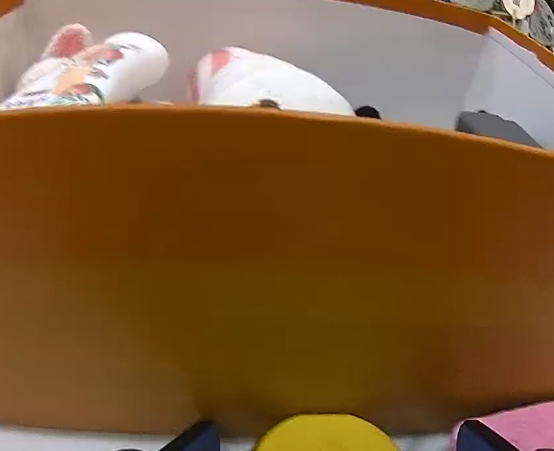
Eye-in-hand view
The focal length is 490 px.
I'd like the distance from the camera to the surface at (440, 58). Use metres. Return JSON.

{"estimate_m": 0.292}

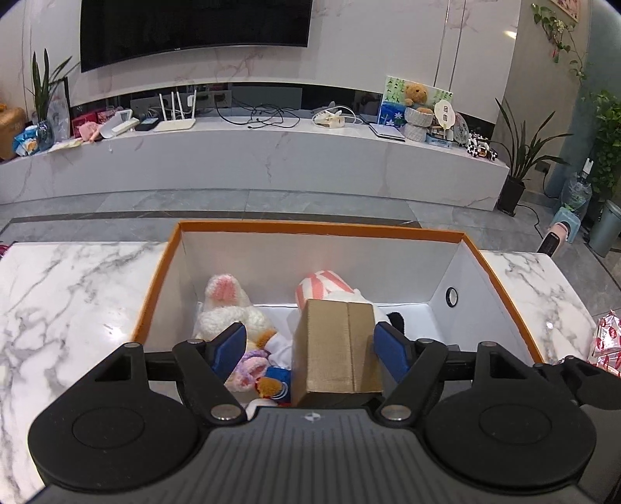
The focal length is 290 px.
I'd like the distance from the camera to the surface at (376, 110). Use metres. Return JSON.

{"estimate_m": 1.408}

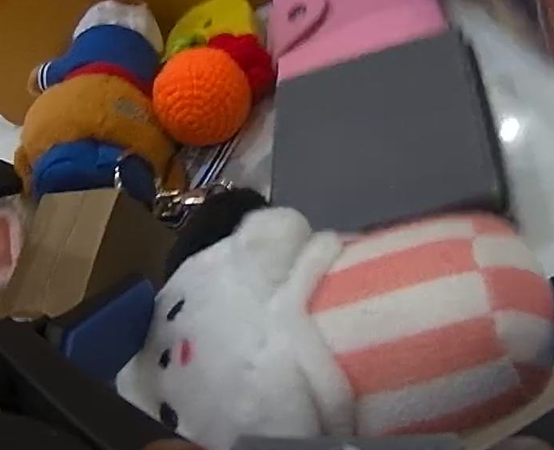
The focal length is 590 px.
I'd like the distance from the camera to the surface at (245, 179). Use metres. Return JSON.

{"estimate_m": 0.253}

